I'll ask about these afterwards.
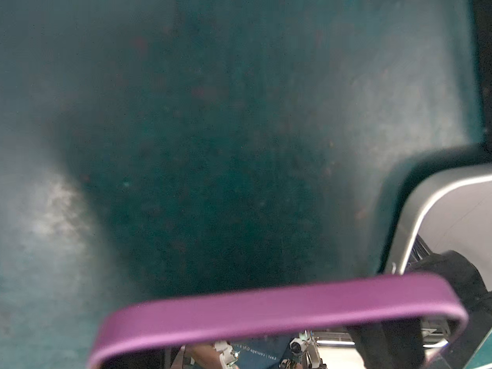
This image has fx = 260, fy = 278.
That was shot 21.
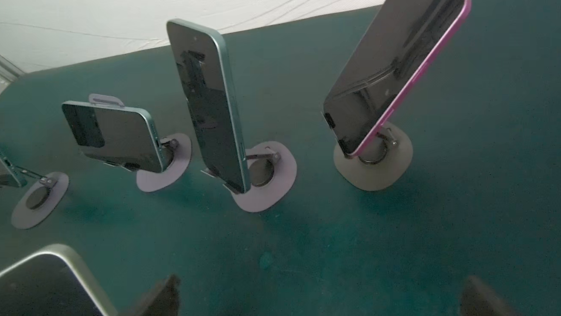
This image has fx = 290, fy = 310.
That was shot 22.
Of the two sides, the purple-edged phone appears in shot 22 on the right.
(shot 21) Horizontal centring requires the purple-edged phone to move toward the right.
